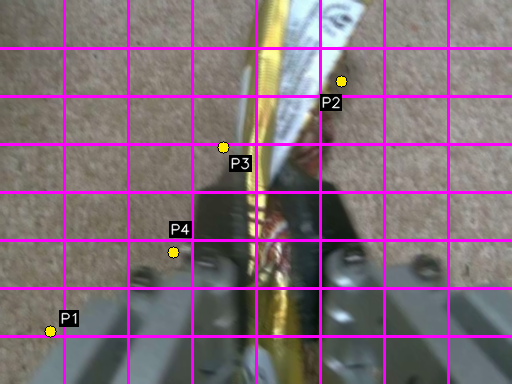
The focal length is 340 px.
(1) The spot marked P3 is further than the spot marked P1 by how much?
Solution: About 23mm further away.
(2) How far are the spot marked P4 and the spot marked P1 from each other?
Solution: roughly 38mm
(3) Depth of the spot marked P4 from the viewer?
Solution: Roughly 103mm.
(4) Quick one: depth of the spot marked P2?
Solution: Close to 124mm.
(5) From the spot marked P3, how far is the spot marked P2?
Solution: Roughly 47mm.
